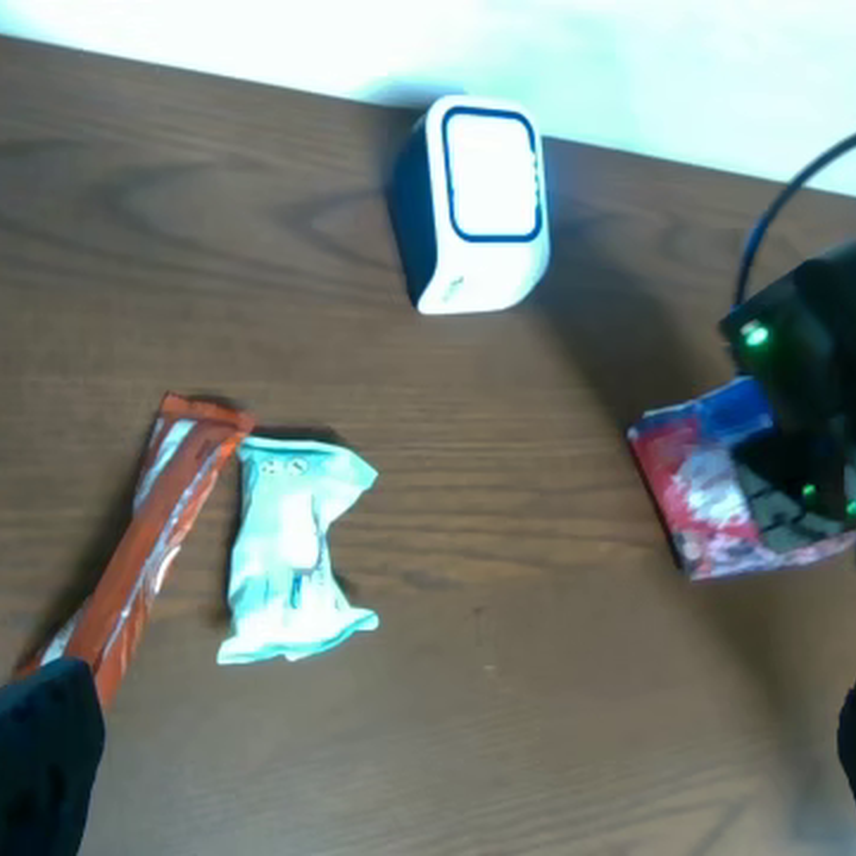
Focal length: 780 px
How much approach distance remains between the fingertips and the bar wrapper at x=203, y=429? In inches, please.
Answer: ~11.9 inches
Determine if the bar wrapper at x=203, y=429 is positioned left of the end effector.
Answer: yes
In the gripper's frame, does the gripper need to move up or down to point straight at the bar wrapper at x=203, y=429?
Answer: down
